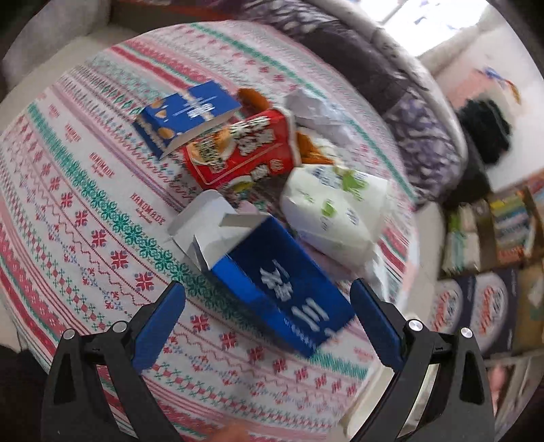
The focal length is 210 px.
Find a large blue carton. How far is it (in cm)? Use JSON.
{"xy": [250, 252], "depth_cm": 13.4}
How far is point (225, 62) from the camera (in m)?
0.240
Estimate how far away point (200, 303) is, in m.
0.157
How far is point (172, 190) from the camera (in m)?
0.172
